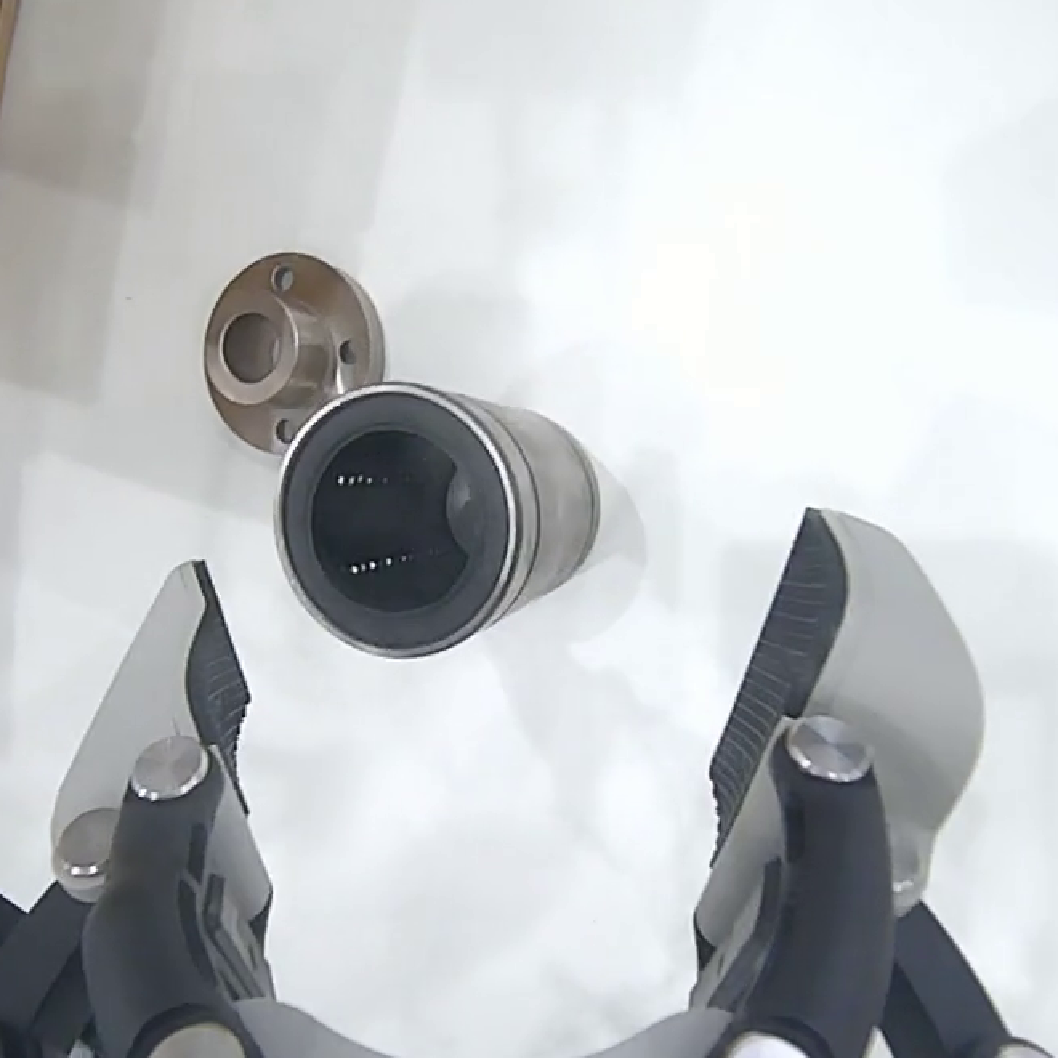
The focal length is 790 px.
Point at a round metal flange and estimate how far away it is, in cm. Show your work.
Location: (292, 335)
Endpoints: (212, 397), (360, 289)
Size in the image = sqrt((360 - 212)^2 + (397 - 289)^2) = 183 px
True size: about 5.0 cm
Depth = focal length * true size / size in the image = 790 * 5.0 / 183 = 21.6 cm
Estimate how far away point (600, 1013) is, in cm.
21.8
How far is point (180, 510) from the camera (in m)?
0.247
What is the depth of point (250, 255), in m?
0.230
